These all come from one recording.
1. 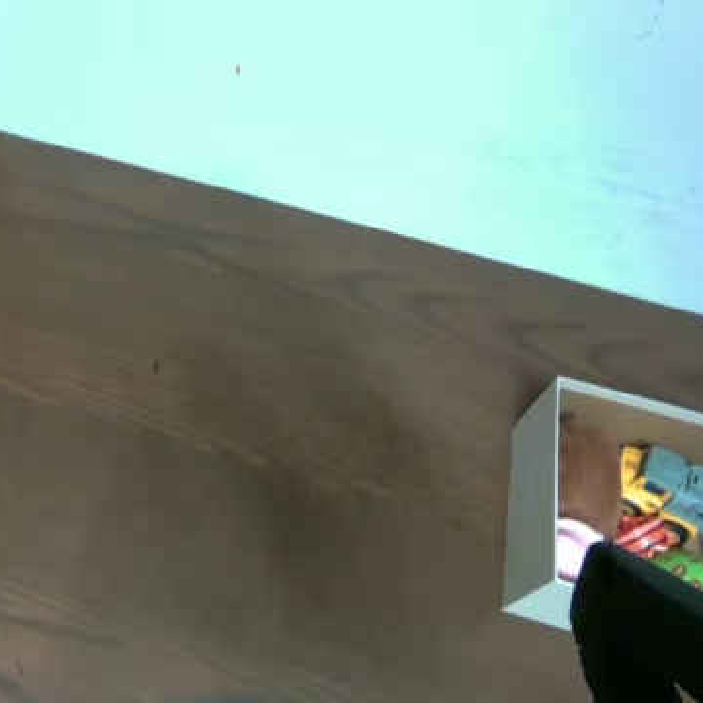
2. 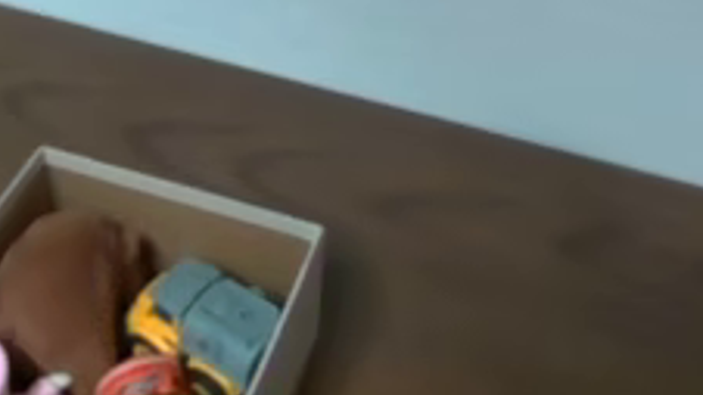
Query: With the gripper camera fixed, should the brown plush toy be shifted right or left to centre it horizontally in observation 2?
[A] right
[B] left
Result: A
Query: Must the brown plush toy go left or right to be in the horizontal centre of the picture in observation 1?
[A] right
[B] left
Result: B
